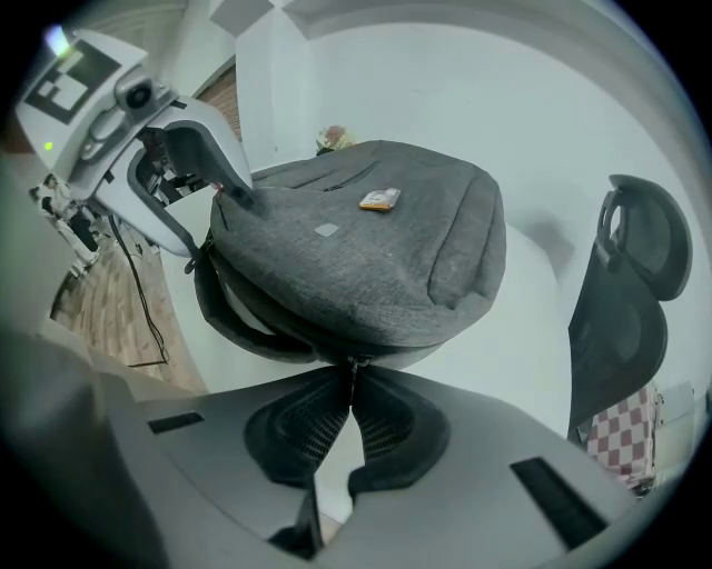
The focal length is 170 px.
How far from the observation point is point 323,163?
10.82 inches

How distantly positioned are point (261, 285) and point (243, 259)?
0.030 m

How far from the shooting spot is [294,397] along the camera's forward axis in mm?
64

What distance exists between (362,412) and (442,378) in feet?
0.249

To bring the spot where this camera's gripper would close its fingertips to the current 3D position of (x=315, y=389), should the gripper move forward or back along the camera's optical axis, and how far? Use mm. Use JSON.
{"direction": "back", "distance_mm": 31}

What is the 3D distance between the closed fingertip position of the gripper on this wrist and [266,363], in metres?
0.067

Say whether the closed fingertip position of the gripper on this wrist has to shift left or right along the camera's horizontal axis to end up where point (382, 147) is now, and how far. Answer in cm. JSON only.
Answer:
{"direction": "right", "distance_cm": 6.8}

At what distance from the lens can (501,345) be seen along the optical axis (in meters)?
0.139

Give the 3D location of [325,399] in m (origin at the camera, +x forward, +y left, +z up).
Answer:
(0.079, 0.016, -0.063)

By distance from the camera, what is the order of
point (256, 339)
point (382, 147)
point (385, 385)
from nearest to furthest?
point (385, 385), point (256, 339), point (382, 147)

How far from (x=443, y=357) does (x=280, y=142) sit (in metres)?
1.014

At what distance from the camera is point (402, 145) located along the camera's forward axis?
0.314m

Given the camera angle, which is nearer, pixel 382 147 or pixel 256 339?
pixel 256 339

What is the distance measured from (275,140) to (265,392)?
981mm

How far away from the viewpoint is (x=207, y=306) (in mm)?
120

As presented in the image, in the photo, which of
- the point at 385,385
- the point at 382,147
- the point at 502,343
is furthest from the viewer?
the point at 382,147

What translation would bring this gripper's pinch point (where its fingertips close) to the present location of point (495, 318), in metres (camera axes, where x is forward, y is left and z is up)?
(0.053, -0.170, 0.010)

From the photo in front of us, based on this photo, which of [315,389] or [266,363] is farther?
[266,363]

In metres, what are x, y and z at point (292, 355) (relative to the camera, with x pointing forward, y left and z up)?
(0.112, 0.046, -0.054)

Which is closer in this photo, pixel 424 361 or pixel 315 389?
pixel 315 389

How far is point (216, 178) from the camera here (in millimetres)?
102

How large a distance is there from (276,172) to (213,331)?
243mm

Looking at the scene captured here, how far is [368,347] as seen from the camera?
0.101m

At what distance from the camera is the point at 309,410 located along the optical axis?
0.066 meters

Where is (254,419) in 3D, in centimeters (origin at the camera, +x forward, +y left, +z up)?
(4.3, 3.5, -4.8)

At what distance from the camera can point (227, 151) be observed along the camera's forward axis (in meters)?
0.100

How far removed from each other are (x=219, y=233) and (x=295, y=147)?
2.966 ft
